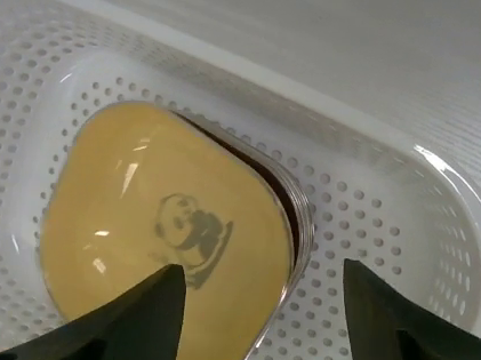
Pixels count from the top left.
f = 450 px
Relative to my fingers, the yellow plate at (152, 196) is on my left.
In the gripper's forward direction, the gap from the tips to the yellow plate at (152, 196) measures 9.4 cm.
